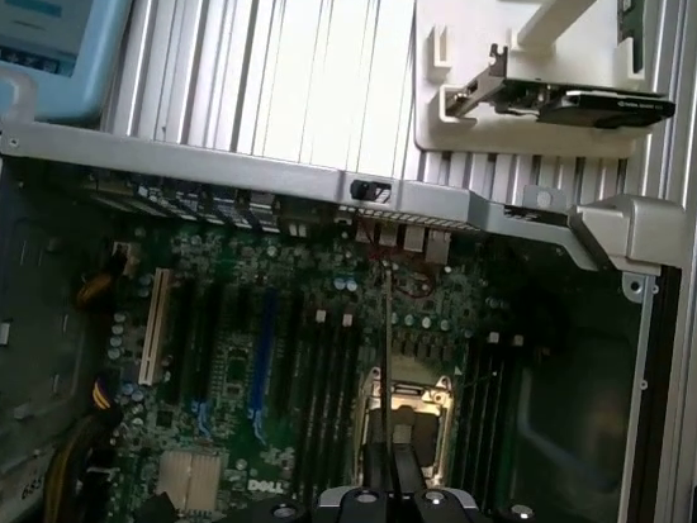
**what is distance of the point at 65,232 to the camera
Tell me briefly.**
That's 301mm.

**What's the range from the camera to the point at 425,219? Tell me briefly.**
Maybe 268mm.

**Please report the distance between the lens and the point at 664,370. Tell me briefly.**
About 255mm from the camera.

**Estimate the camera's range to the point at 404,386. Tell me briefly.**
Roughly 390mm from the viewpoint.

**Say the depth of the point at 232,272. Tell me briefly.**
387mm or so.

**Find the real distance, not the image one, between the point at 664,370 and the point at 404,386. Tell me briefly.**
Around 186mm, point to point.

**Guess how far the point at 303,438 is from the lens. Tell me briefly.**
Roughly 383mm.

